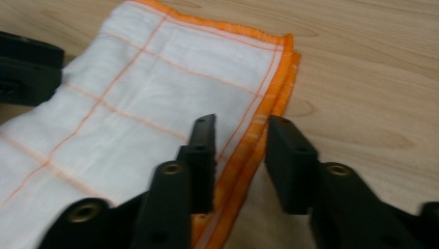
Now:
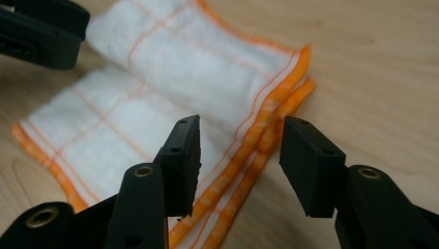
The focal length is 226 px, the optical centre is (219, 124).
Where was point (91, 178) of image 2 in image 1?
out of view
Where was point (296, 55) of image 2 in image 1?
moved
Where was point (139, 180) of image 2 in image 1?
on the gripper
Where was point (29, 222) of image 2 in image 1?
on the gripper
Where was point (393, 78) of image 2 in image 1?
hidden
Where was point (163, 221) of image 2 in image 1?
on the gripper
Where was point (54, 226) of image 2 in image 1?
on the gripper
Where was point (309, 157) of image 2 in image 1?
on the gripper
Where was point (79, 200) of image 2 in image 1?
out of view
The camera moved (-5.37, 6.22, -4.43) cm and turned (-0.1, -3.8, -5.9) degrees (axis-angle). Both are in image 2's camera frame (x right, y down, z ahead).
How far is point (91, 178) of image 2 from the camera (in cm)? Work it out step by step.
Same point in image 1: out of view, so can't triangulate
Estimated depth ≈ 13.9 cm
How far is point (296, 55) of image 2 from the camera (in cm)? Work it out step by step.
Same point in image 1: it moved, so can't triangulate
Estimated depth ≈ 16.3 cm
